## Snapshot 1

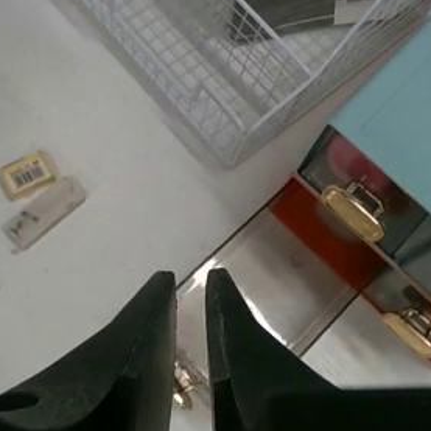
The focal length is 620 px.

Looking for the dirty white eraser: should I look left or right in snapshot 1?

Left

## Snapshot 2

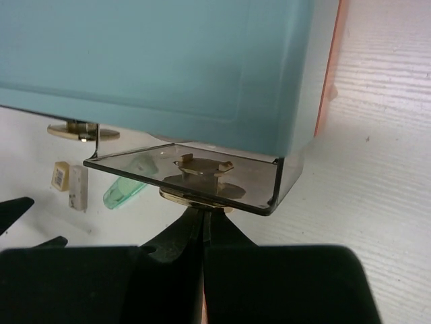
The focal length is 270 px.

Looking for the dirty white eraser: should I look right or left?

Left

